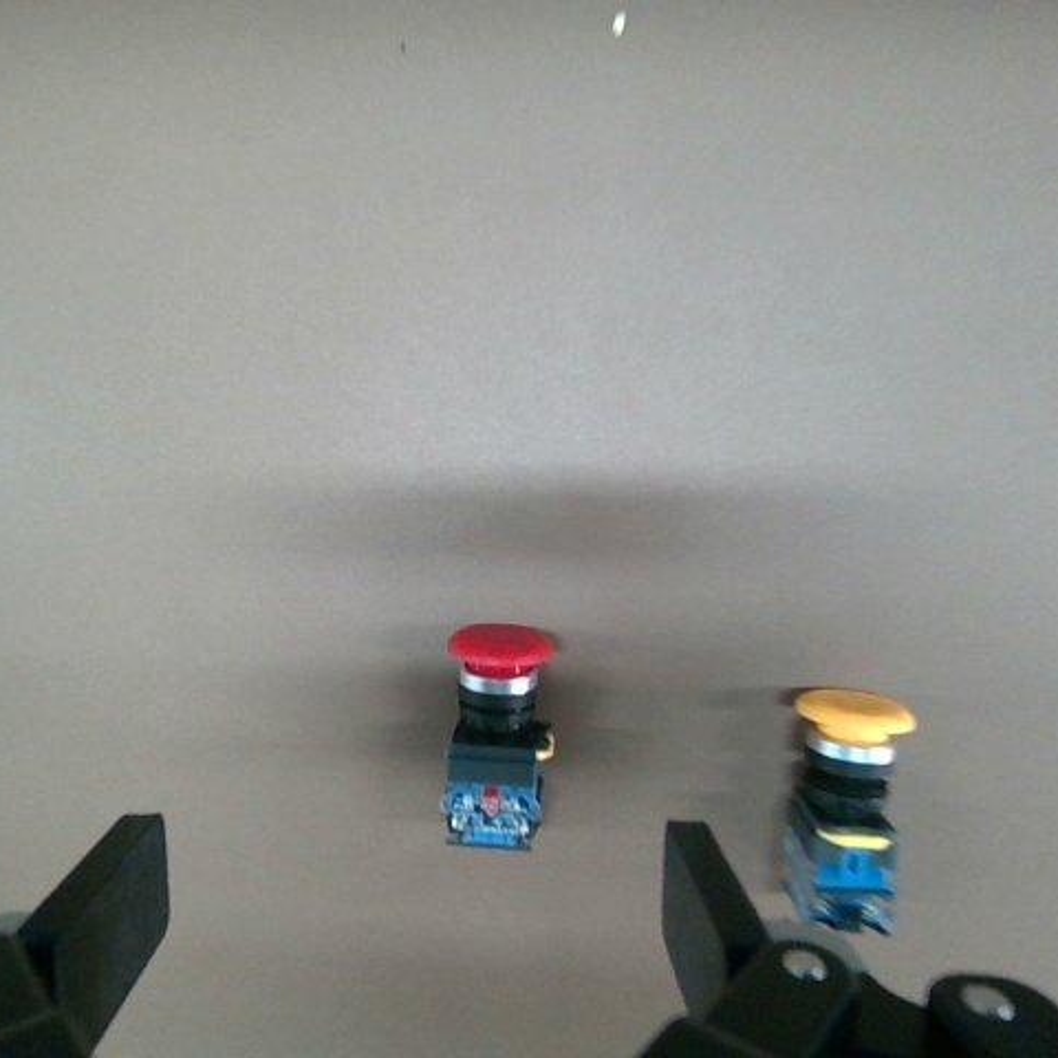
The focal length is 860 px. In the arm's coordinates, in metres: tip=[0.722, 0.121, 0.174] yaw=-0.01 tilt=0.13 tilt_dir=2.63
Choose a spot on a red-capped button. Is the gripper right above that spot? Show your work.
Red-capped button: pixel (501, 651)
Going straight down, the gripper lands at: (490, 679)
Offset right in the picture ≈ 0.004 m
Offset up in the picture ≈ 0.009 m
Picture right, in the arm's axes = (cos(yaw), sin(yaw)) = (cos(-0.01), sin(-0.01)) = (1.000, -0.010)
Picture up, in the arm's axes = (-sin(yaw), cos(yaw)) = (0.010, 1.000)
Move = offset right * picture right + offset up * picture up = 0.004 * (1.000, -0.010) + 0.009 * (0.010, 1.000) = (0.004, 0.009) m
Target = tip + move = (0.722, 0.121) + (0.004, 0.009) = (0.726, 0.130) m
Length of the move = sqrt(0.004^2 + 0.009^2) = 0.010 m
Lined up (within 0.02 m)? 0.010 < 0.02, so yes
